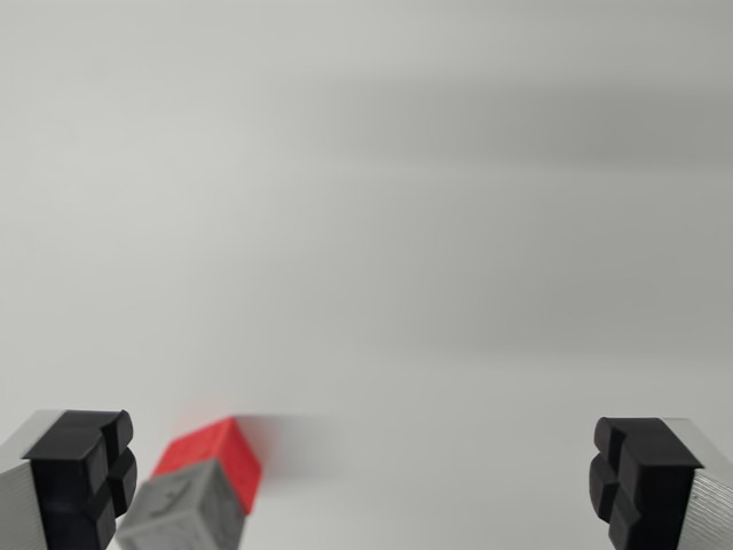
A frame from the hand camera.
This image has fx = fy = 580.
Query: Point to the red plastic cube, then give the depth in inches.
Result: (221,455), 16 in
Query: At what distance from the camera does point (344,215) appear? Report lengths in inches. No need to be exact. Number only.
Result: 16
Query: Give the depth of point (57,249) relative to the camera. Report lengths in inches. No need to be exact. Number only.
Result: 16
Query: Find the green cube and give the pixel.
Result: Not in view.
